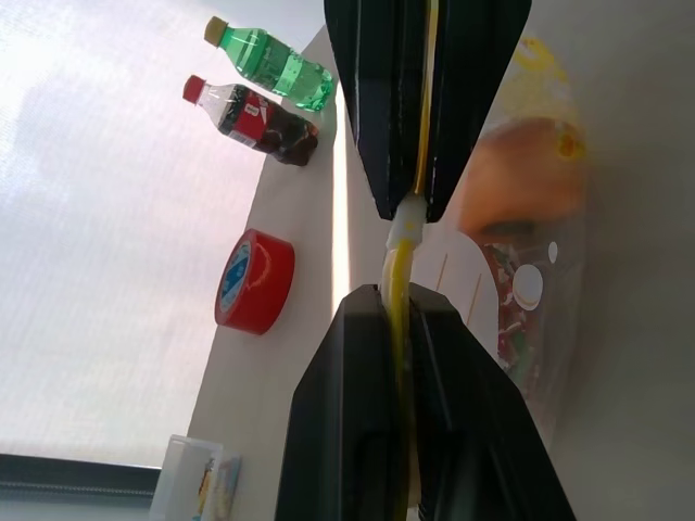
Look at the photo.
Guess how far the point located at (407, 223) is from the lens.
Answer: roughly 8.3 centimeters
Which is closer to where the photo was taken from, the spot at pixel (46, 47) or the spot at pixel (491, 379)?
Answer: the spot at pixel (491, 379)
How far from the camera would you say the spot at pixel (692, 306) is?
Answer: roughly 13.7 centimeters
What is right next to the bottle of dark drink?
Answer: A green bottle is right next to it.
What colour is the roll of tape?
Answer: The roll of tape is red.
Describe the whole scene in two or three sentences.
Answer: Two black gripper jaws reach into the view over a pale surface, with a clear plastic package of something partly behind them. Two small drink bottles, a roll of tape and a clear container are lined up near the edge of the surface. A bright, pale background fills the left side of the photo.
